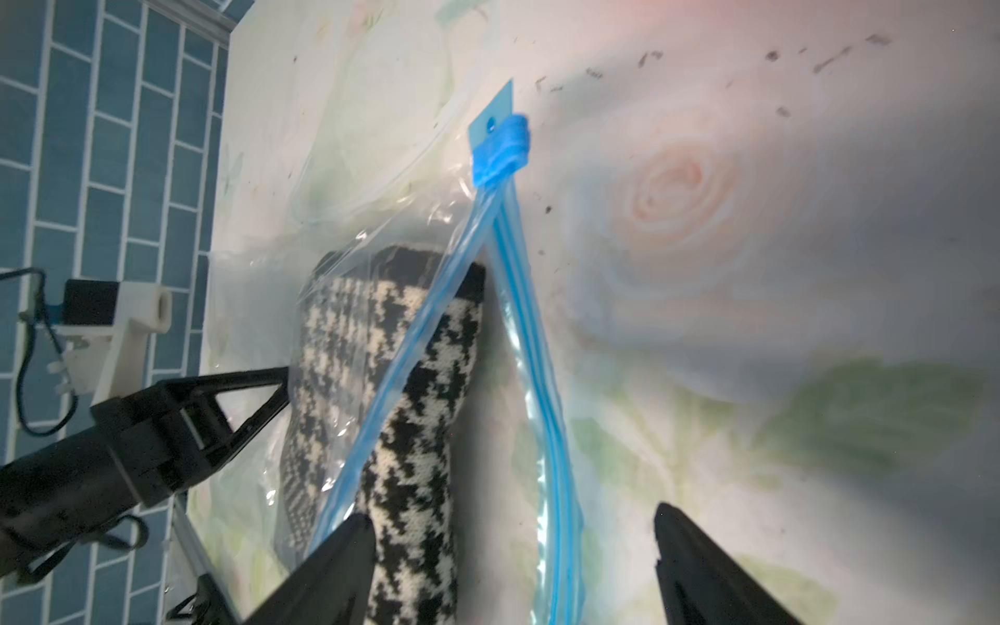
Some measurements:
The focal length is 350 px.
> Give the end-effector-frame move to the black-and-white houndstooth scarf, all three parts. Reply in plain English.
To get to the black-and-white houndstooth scarf: 7.8 centimetres to the left, 1.1 centimetres up and 10.7 centimetres forward.
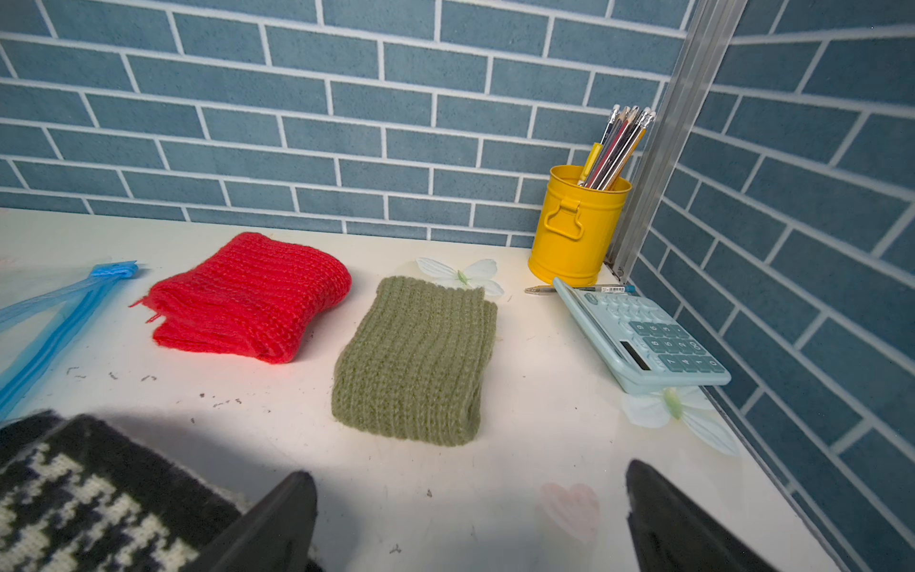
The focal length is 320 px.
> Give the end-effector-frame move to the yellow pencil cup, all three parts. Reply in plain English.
To get to the yellow pencil cup: 13.0 centimetres to the right, 0.1 centimetres up and 29.6 centimetres forward.
